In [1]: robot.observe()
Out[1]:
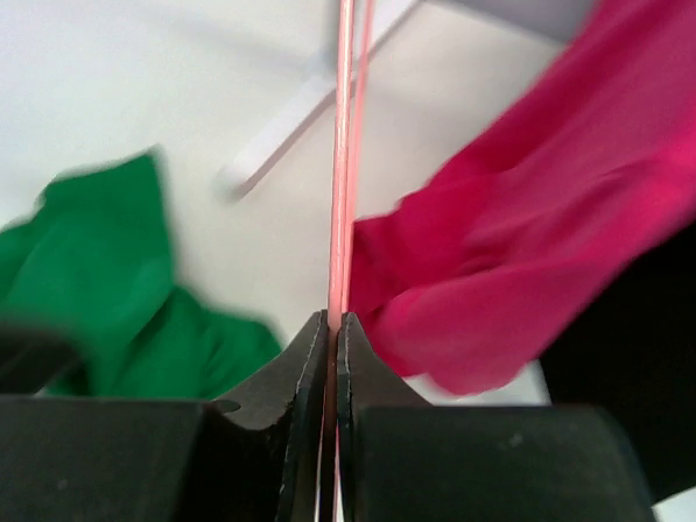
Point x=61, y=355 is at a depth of 258 millimetres.
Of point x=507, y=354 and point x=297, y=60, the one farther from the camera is point x=297, y=60.
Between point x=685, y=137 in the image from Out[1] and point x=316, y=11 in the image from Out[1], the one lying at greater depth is point x=316, y=11 in the image from Out[1].
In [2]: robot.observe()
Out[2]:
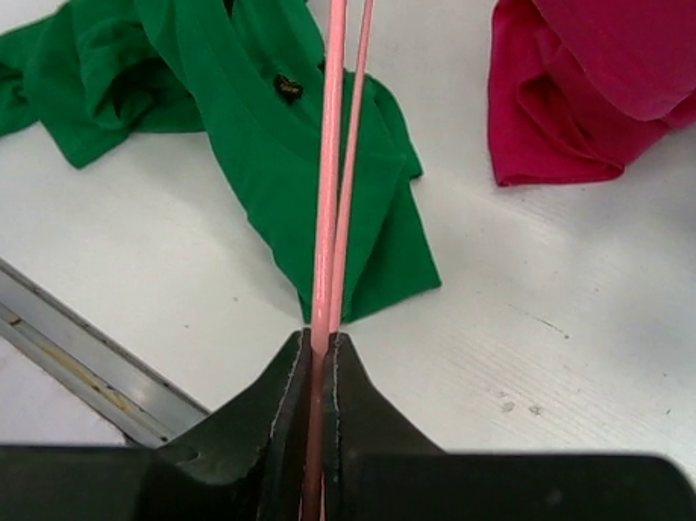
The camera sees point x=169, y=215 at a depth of 438 millimetres.
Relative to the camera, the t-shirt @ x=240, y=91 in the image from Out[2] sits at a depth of 364 millimetres.
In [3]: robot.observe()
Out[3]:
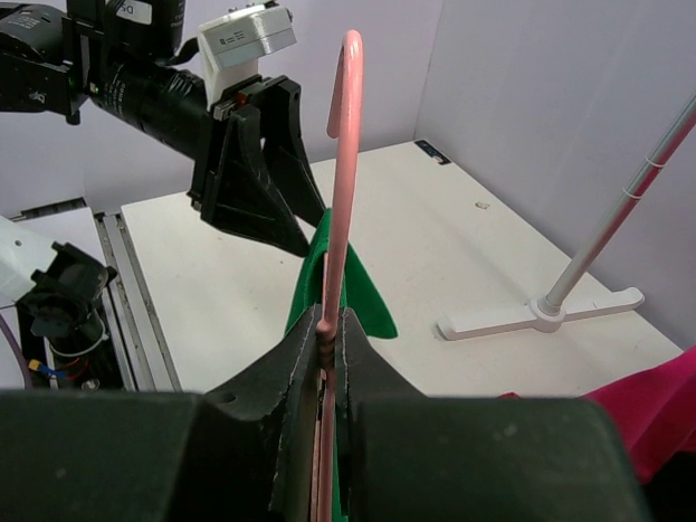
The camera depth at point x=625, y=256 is 742 millimetres.
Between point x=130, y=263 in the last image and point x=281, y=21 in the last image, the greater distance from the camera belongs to point x=130, y=263 in the last image.
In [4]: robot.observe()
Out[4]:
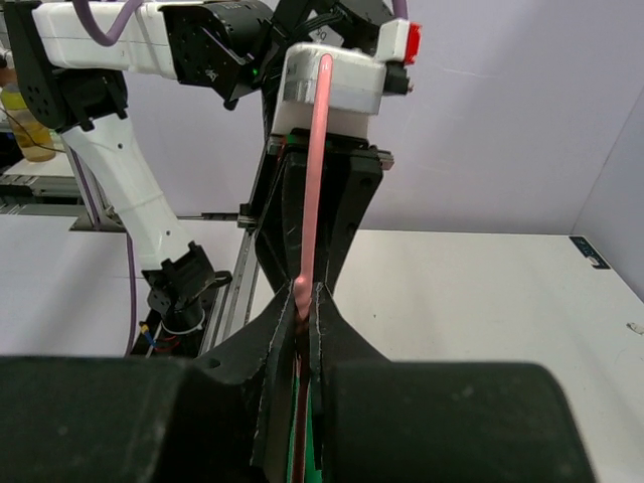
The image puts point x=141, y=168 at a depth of 488 millimetres.
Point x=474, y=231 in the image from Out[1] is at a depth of 335 millimetres.
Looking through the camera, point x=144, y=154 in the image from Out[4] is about 795 millimetres away.
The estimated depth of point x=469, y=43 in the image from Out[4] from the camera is 672 millimetres.
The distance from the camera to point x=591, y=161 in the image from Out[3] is 744 millimetres.
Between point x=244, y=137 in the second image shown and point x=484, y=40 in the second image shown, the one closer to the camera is point x=244, y=137 in the second image shown.
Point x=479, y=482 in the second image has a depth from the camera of 33 millimetres.
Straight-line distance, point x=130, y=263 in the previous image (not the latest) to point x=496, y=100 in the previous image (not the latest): 744 millimetres.
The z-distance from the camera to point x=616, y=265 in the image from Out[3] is 760 millimetres.
